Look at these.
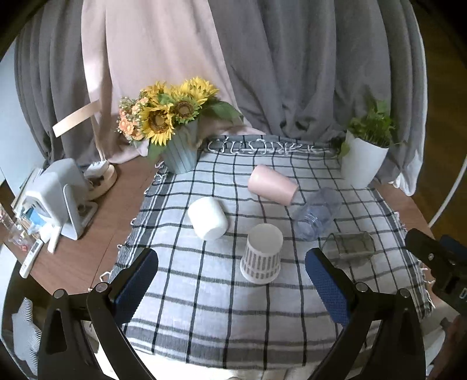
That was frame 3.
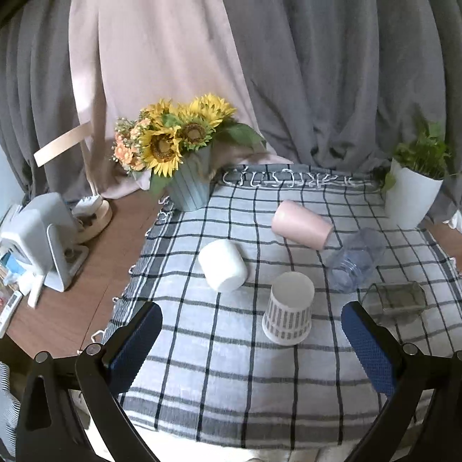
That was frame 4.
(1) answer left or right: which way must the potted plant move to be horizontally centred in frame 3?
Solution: Left
